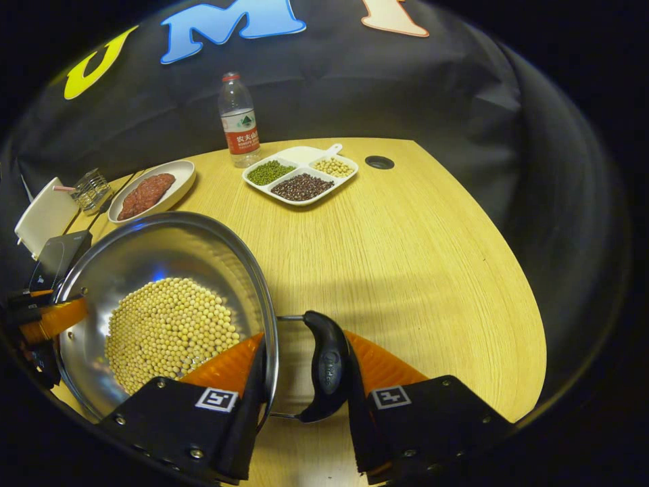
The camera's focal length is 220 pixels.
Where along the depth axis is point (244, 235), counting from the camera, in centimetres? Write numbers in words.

Twenty-six centimetres

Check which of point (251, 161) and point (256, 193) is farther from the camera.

Point (251, 161)

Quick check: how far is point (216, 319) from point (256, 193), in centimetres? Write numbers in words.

Twenty-two centimetres

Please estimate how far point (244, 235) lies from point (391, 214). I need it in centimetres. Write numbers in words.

Nineteen centimetres

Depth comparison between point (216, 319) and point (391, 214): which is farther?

Point (391, 214)

